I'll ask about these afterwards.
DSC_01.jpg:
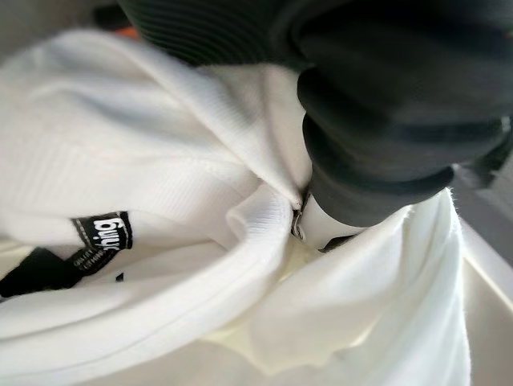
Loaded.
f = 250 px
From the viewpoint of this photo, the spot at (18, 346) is eighty-two millimetres away.
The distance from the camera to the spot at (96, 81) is eighty-one millimetres.
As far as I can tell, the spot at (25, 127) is eighty-one millimetres from the camera.
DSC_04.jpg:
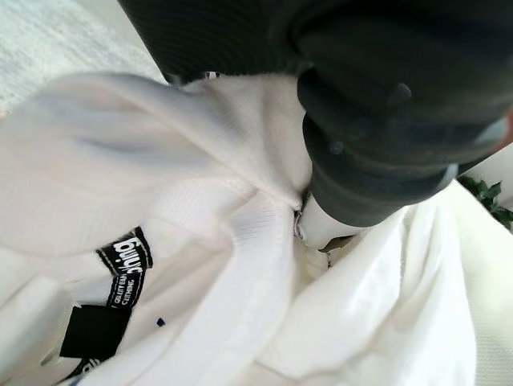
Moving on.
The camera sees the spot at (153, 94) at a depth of eighty-two millimetres.
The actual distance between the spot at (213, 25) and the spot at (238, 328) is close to ninety-eight millimetres.
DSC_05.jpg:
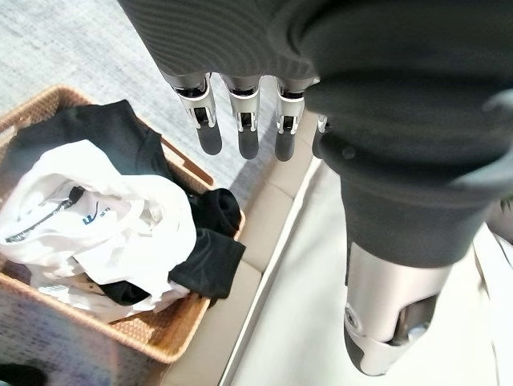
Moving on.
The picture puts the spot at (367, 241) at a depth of seventy-four millimetres.
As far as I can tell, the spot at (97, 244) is three hundred thirty-nine millimetres from the camera.
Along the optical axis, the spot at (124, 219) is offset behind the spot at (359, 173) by two hundred seventy-six millimetres.
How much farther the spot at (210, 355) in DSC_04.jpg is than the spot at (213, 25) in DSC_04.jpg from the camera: thirty millimetres.
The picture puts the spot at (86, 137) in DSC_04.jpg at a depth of eighty-one millimetres.
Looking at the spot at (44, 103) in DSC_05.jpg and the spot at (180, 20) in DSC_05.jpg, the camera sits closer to the spot at (180, 20) in DSC_05.jpg.
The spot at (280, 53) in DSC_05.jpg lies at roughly seventy millimetres from the camera.
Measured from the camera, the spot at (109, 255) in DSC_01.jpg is one hundred one millimetres away.
